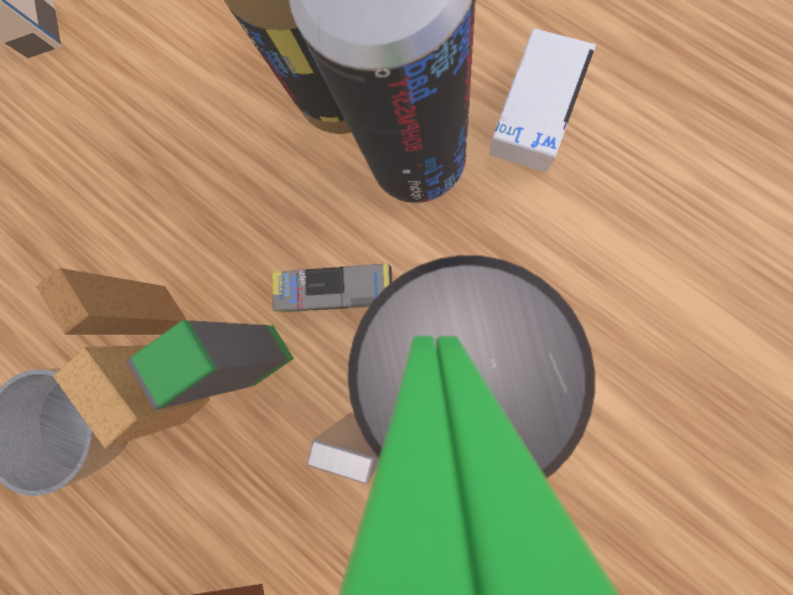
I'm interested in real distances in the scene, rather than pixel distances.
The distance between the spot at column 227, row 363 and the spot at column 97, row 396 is 70 millimetres.
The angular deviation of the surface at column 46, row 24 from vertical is 0 deg.
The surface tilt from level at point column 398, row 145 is 90 deg.
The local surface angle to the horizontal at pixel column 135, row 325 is 90 deg.
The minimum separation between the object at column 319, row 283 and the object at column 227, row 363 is 9 millimetres.
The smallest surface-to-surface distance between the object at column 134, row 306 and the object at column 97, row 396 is 6 millimetres.
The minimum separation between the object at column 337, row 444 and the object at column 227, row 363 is 43 millimetres.
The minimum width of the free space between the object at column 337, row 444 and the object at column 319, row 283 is 57 millimetres.
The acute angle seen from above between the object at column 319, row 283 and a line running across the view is 3 deg.
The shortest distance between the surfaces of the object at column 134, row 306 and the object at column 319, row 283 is 57 millimetres.
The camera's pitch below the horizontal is 81 deg.
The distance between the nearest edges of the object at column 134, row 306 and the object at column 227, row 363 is 35 millimetres.
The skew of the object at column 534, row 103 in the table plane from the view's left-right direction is 69 deg.
